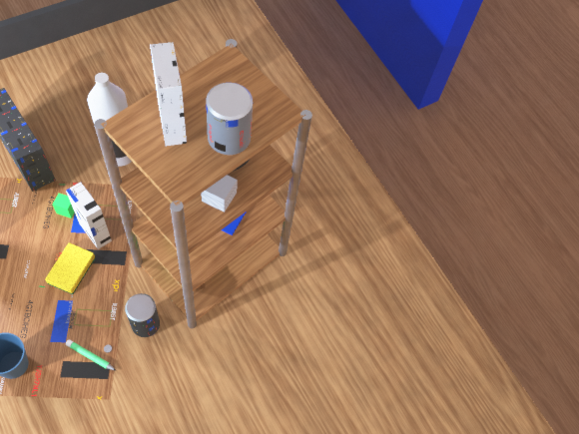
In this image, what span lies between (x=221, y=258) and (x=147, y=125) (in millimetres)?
417

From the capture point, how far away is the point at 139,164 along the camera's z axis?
1171 millimetres

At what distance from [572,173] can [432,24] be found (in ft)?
2.767

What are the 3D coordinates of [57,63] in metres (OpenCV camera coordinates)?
(-0.652, -0.432, 1.988)

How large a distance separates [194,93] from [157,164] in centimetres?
15.9

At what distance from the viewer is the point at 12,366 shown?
1588 mm

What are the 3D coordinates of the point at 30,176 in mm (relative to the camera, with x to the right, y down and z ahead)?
(-637, -101, 1741)

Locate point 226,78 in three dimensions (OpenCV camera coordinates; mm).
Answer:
(-114, -251, 1267)

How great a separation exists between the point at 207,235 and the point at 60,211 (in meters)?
0.588

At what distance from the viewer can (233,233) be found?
1.557m

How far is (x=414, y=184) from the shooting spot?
8.741 ft

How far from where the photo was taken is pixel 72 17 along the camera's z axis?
198.0 cm

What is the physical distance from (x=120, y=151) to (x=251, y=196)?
0.556 meters

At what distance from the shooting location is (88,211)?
5.230 ft

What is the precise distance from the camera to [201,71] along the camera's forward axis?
4.166 ft

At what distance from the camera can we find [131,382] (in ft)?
5.238

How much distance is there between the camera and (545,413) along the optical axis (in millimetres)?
2293
